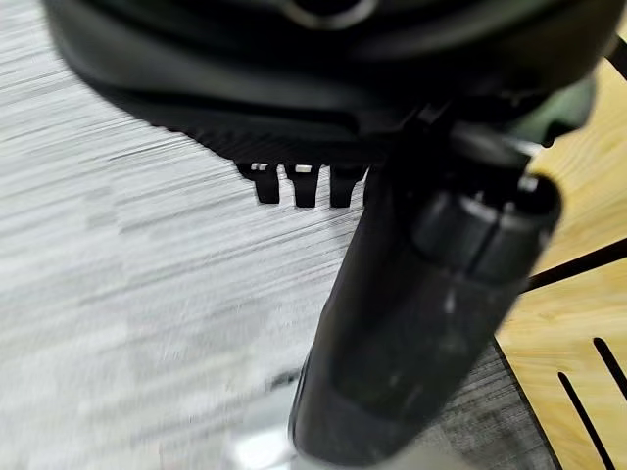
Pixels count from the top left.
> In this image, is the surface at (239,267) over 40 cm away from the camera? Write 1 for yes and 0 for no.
1
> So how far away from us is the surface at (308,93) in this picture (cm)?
4.9 cm
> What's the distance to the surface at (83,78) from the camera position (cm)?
5.1 cm
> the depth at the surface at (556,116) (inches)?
2.1 in
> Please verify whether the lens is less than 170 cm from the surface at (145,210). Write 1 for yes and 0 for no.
1
